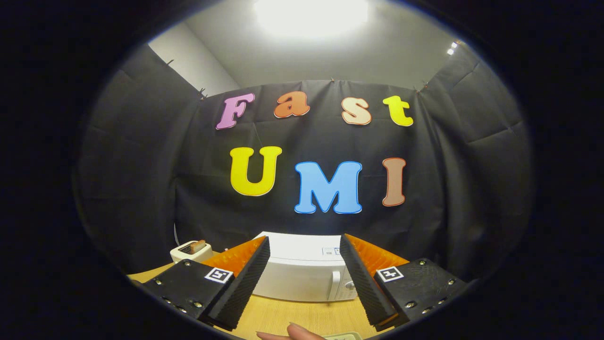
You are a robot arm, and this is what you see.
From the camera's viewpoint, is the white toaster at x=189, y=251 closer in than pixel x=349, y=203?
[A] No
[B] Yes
B
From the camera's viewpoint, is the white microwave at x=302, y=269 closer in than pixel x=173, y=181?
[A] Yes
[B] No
A
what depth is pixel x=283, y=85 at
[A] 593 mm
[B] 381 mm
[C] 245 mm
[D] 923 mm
D
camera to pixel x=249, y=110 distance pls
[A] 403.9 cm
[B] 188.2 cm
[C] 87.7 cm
C
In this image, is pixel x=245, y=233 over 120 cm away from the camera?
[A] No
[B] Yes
A
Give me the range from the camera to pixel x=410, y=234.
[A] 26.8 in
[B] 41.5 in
A
